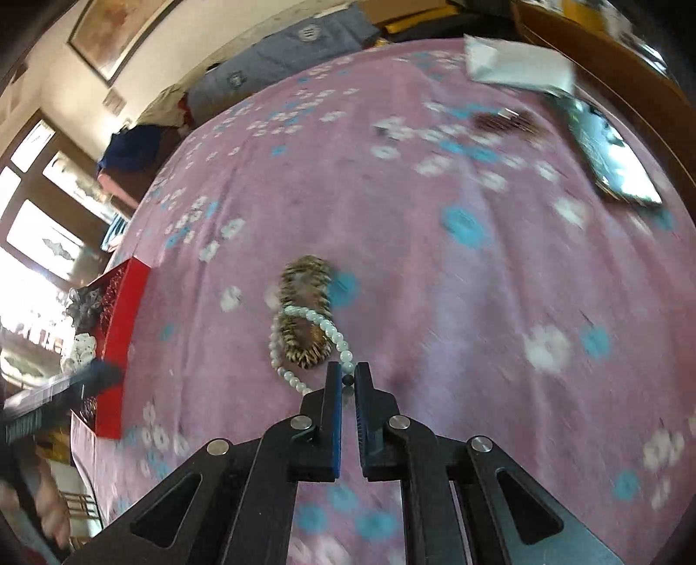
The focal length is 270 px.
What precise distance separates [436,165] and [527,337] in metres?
0.136

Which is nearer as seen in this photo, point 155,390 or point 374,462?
point 374,462

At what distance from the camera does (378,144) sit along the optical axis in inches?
8.15

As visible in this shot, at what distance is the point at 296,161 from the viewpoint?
0.245 metres

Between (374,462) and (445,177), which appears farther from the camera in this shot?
(445,177)

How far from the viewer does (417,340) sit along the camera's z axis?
0.435 feet

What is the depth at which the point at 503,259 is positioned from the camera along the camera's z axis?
0.426 ft

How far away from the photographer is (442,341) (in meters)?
0.127

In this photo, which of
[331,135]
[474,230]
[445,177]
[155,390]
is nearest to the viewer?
[474,230]

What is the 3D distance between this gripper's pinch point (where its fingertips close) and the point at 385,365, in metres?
0.021

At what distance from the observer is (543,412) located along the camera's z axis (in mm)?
93

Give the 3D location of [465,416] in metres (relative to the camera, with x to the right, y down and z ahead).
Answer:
(0.058, 0.055, 0.109)

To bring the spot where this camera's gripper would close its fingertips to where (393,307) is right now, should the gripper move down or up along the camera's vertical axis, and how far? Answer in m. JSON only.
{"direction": "up", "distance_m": 0.032}

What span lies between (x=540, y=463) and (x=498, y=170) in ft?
0.608

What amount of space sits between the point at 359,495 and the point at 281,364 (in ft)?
0.290

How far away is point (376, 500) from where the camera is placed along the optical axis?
106mm

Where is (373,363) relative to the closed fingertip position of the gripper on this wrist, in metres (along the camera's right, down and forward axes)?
(0.015, -0.004, 0.007)

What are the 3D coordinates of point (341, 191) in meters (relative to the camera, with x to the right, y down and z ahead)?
(-0.002, -0.085, 0.199)

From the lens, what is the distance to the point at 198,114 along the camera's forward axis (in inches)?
53.19

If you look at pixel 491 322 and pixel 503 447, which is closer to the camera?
pixel 503 447

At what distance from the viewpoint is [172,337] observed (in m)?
0.215

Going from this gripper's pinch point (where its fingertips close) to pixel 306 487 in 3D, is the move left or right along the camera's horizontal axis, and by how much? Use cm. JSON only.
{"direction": "left", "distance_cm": 2.2}

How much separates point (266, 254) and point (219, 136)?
39.4 cm

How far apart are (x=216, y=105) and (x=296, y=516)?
2008mm

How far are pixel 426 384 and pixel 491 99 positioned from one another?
0.911 feet

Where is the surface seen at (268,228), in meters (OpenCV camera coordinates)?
(-0.064, -0.060, 0.215)

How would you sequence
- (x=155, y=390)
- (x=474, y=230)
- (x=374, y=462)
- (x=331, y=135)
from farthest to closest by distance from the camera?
1. (x=331, y=135)
2. (x=155, y=390)
3. (x=474, y=230)
4. (x=374, y=462)
